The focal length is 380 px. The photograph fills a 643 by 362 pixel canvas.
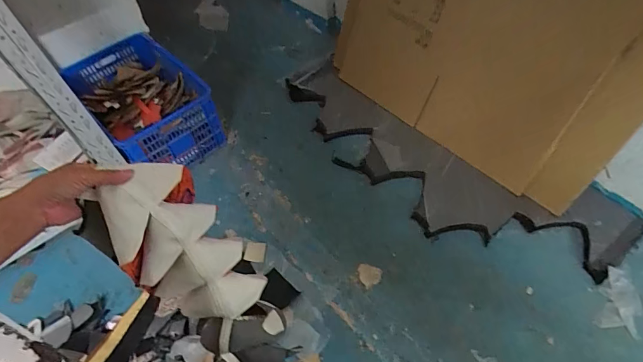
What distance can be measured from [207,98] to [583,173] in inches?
54.56

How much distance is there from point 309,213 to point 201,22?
1605 millimetres

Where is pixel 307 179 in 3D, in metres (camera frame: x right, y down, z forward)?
(-0.057, -0.007, 1.570)

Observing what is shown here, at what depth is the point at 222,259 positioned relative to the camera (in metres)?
0.590

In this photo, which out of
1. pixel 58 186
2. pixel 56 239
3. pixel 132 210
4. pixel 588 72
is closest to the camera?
pixel 58 186

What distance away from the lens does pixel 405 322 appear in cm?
119.2

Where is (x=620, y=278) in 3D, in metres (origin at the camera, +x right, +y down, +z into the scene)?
(0.976, 0.318, 1.228)

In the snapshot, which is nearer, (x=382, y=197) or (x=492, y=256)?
(x=492, y=256)

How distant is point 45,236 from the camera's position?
1.351 metres

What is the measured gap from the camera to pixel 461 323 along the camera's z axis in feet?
3.882

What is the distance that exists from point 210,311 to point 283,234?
2.612ft

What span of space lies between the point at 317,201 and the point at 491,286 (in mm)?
694

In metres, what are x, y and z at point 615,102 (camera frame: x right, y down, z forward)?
(0.899, -0.240, 1.152)

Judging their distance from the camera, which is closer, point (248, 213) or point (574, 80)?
point (574, 80)

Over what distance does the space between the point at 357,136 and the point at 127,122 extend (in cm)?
95.1

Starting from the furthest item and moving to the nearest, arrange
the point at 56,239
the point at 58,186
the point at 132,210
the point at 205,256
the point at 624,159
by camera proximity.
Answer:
1. the point at 56,239
2. the point at 624,159
3. the point at 205,256
4. the point at 132,210
5. the point at 58,186

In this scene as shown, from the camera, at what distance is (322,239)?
4.602ft

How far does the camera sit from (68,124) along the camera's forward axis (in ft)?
3.715

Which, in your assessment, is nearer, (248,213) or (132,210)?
(132,210)

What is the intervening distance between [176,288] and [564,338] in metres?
1.168

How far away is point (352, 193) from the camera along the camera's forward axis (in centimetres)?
150.6

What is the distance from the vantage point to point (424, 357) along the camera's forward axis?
1.132 m

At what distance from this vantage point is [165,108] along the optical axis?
152.6cm
